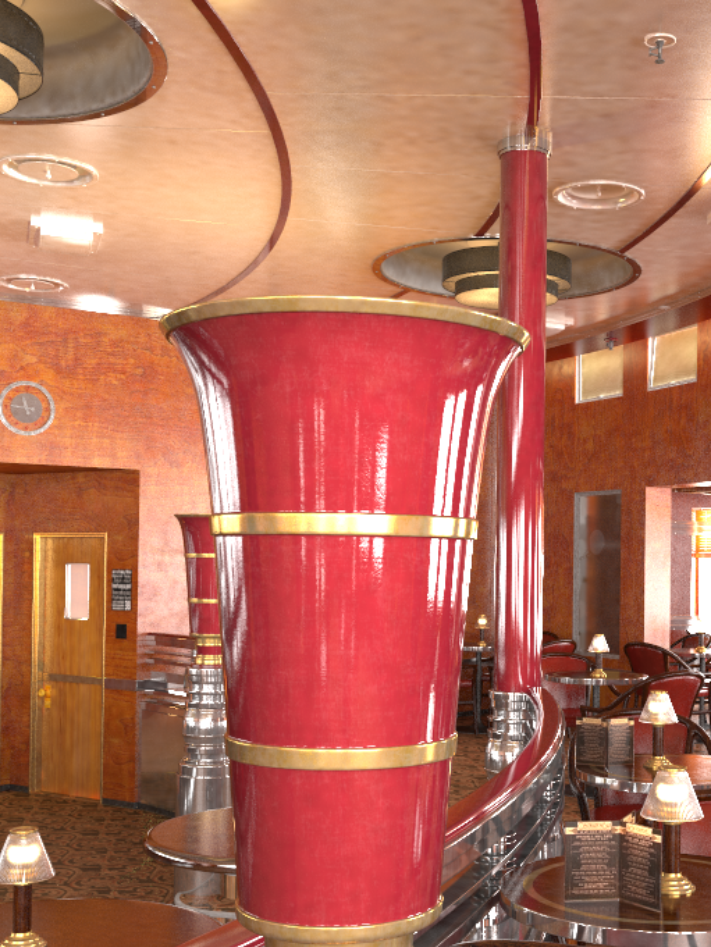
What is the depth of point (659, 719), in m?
4.051
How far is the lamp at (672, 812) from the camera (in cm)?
254.1
